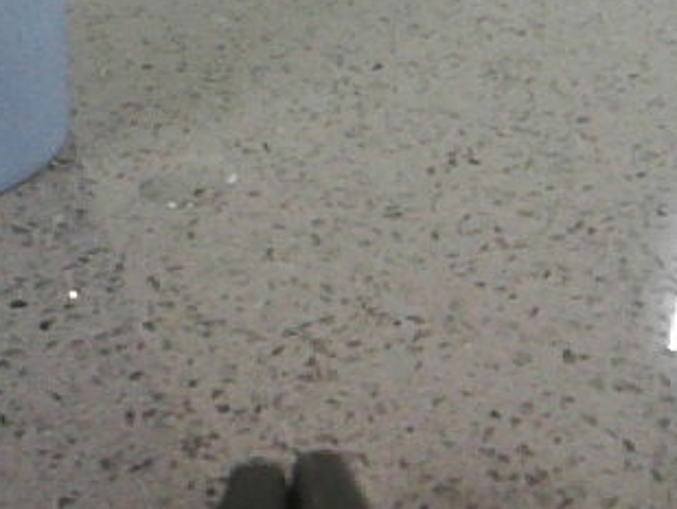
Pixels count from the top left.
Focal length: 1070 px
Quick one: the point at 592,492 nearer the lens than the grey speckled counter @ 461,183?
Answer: yep
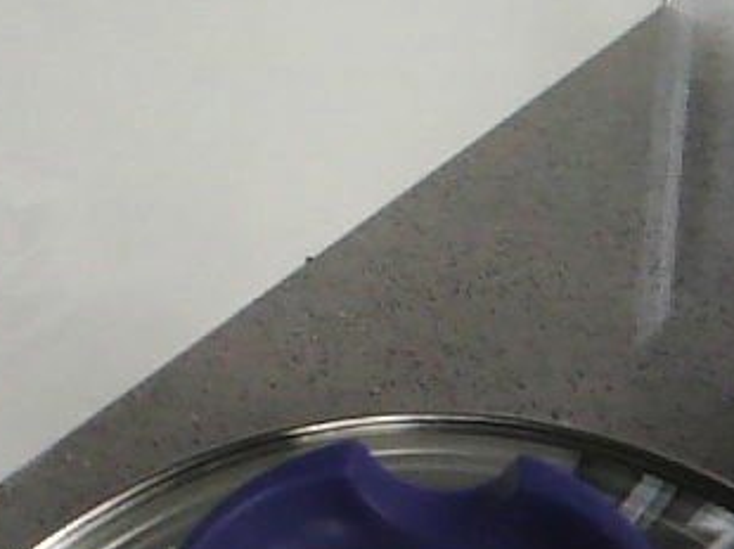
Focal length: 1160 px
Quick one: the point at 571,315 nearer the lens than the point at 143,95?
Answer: nope
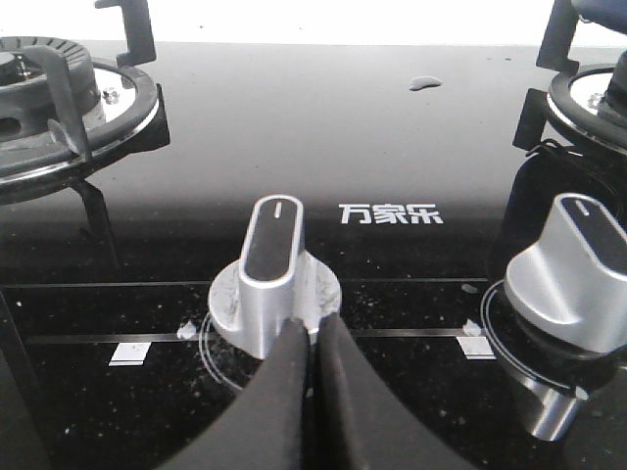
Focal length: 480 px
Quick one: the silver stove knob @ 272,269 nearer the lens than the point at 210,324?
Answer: yep
